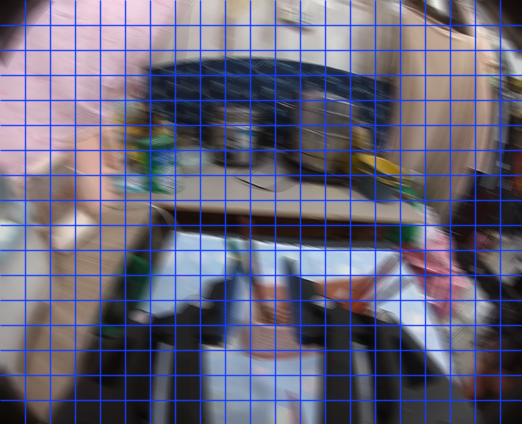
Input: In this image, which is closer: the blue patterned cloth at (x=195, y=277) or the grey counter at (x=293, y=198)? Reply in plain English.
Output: Going with the blue patterned cloth.
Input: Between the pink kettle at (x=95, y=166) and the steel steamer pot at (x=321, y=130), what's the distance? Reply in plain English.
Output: Looks like 77.1 cm.
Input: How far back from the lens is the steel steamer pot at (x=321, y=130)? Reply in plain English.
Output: Approximately 68.7 cm.
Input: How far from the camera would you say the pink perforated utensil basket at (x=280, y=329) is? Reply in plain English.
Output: It's about 19.6 cm away.
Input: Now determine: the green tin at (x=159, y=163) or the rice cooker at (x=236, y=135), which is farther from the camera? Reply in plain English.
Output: The rice cooker, it's more distant.
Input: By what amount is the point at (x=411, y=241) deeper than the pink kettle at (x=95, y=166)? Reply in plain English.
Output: by 38.5 cm
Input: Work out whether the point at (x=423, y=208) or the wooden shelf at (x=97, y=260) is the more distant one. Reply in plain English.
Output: The farther one is the point at (x=423, y=208).
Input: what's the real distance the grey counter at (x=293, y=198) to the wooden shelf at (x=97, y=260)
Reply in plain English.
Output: Best guess: 61.8 cm.
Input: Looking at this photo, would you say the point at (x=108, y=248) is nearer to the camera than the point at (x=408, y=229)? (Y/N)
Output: Y
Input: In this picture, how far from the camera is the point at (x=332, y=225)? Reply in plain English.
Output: Looks like 80.1 cm.
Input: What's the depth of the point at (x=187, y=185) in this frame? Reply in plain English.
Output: About 69.7 cm.
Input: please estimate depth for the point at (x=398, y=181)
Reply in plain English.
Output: The camera is 65.8 cm from the point at (x=398, y=181).
